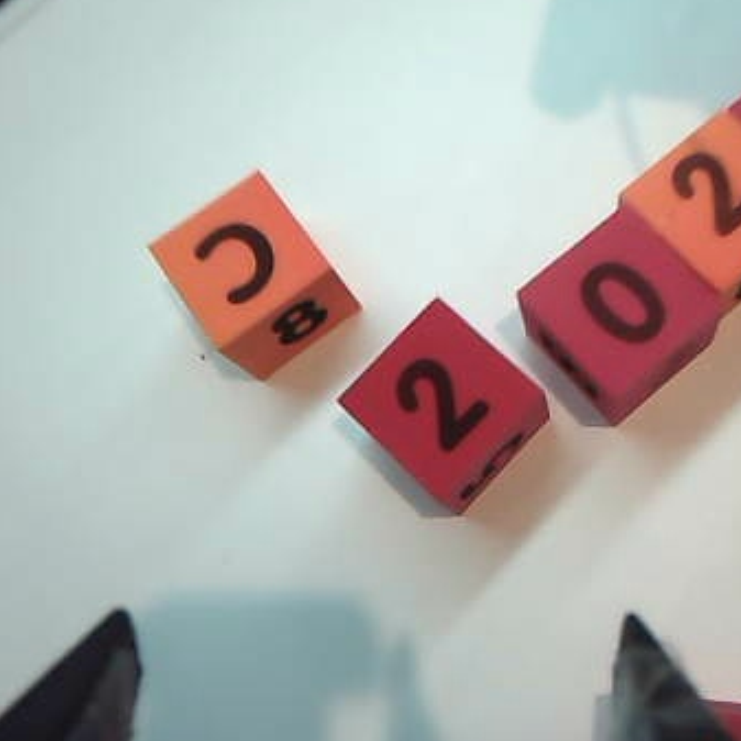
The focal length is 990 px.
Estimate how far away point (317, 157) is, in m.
0.43
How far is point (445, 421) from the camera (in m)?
0.33
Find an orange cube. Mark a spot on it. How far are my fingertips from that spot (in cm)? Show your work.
Where the fingertips would meet: pixel (372, 651), depth ≈ 9.5 cm
Orange cube: pixel (242, 264), depth ≈ 36.0 cm
Forward = object depth − fingertip depth = 36.0 − 9.5 = 26.5 cm
Right of the fingertips ≈ -7.3 cm
Down from the fingertips ≈ -3.3 cm
Total distance = √(forward² + right² + down²) = √(26.5² + (-7.3)² + (-3.3)²) = 27.7 cm
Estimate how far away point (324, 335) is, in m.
0.40
